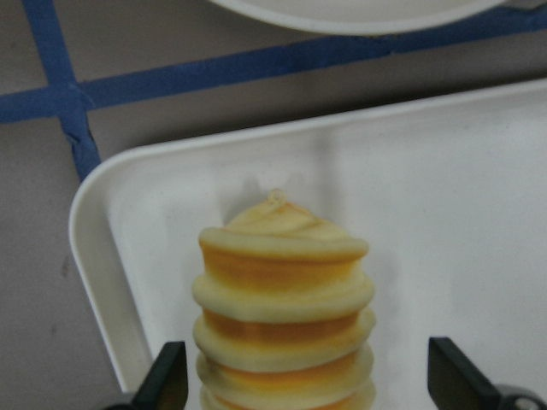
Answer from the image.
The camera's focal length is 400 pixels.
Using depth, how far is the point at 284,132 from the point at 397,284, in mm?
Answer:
roughly 78 mm
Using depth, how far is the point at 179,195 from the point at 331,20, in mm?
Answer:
roughly 81 mm
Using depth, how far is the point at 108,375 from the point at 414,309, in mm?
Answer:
roughly 138 mm
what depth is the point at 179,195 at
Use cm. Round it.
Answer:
15 cm, roughly.
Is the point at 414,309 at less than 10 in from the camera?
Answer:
Yes.
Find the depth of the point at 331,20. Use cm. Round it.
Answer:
Estimated at 11 cm.
